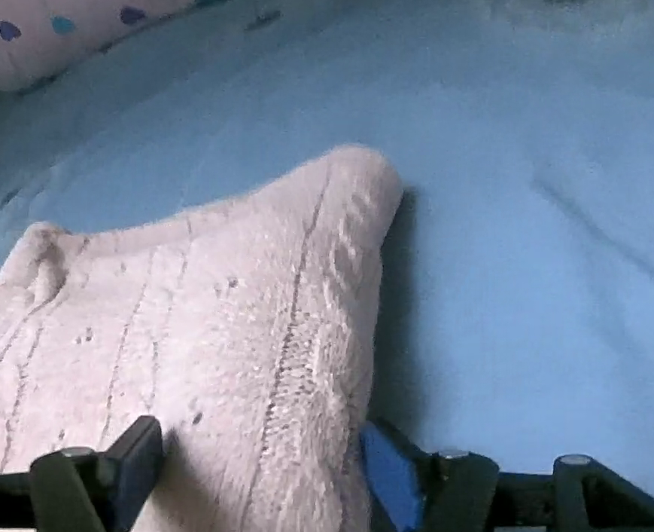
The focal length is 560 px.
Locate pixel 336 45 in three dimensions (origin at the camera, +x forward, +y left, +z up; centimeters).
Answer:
(46.2, -1.2, 19.2)

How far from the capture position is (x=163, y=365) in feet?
0.59

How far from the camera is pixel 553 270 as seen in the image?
226mm

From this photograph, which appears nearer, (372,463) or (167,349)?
(372,463)

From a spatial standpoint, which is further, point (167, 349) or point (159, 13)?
point (159, 13)

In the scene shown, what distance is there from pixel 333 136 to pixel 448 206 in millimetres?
114

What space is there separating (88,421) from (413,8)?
436mm

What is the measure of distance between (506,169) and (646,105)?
0.320ft

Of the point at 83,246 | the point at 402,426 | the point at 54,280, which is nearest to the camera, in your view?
the point at 402,426

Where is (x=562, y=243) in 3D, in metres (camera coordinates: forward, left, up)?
(0.234, -0.105, 0.011)

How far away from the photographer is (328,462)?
5.59 inches

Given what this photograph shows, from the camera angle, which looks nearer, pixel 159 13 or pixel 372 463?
pixel 372 463

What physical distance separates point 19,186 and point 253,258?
491mm

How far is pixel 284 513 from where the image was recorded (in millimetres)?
132

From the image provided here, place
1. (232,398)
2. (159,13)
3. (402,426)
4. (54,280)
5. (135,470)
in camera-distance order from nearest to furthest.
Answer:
(135,470) → (232,398) → (402,426) → (54,280) → (159,13)

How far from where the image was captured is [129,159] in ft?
1.54

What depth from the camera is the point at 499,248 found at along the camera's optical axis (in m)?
0.25

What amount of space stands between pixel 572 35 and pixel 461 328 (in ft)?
0.83

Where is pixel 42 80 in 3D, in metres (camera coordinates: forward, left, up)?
(0.870, 0.499, 0.342)

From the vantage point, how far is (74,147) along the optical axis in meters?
0.56

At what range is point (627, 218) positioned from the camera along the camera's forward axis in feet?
0.75

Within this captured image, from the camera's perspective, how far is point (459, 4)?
437 mm
